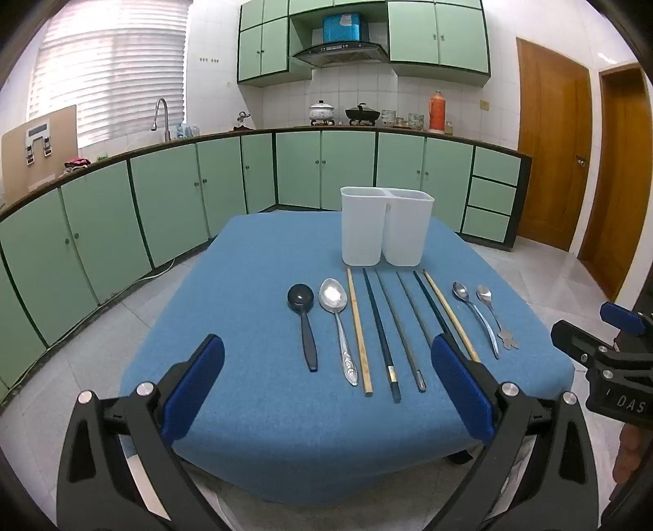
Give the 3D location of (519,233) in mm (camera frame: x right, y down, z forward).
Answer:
(1940, -359, 1985)

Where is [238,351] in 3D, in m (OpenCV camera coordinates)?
(-0.101, 0.094, 0.262)

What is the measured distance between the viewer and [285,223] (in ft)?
1.99

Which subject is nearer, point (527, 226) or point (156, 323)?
point (156, 323)

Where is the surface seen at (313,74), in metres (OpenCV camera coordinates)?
(-0.155, -2.051, 2.069)

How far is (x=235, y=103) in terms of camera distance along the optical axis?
2075 millimetres

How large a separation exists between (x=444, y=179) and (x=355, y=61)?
1482 millimetres

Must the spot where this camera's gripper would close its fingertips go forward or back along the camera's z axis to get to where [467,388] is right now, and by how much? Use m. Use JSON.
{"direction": "back", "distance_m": 0.057}

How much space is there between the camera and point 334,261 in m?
0.44

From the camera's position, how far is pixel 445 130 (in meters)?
1.55

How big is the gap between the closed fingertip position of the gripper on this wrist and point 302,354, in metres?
0.15

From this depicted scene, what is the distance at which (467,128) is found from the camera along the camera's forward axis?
5.800ft

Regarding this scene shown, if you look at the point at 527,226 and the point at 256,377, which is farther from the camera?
the point at 527,226

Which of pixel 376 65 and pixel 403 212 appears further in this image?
pixel 376 65

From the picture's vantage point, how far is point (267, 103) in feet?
7.97

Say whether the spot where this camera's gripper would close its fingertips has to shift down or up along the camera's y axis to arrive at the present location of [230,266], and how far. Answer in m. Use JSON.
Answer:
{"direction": "up", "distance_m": 0.038}

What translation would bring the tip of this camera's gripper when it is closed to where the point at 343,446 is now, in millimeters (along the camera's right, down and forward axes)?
(13, 115, 42)

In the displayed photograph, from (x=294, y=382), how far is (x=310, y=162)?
207.0cm

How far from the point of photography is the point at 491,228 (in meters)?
1.63

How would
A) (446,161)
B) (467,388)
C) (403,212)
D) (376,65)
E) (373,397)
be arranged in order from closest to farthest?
1. (467,388)
2. (373,397)
3. (403,212)
4. (446,161)
5. (376,65)

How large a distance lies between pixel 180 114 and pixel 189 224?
1.08m

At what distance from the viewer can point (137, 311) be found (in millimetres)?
1038

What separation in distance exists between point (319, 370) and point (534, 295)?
1.57m

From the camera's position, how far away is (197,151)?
52.83 inches

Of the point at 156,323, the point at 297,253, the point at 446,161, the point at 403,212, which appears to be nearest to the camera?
the point at 156,323

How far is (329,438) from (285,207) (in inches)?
92.39

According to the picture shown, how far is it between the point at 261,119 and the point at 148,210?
197.0cm
